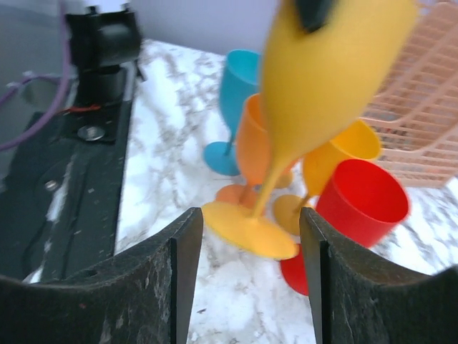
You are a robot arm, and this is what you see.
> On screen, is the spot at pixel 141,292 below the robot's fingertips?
Yes.
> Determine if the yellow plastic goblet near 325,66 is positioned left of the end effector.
No.
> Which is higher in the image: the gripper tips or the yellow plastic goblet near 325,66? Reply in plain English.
The yellow plastic goblet near 325,66 is higher in the image.
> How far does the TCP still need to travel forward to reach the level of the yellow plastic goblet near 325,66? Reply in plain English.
2.6 inches more.
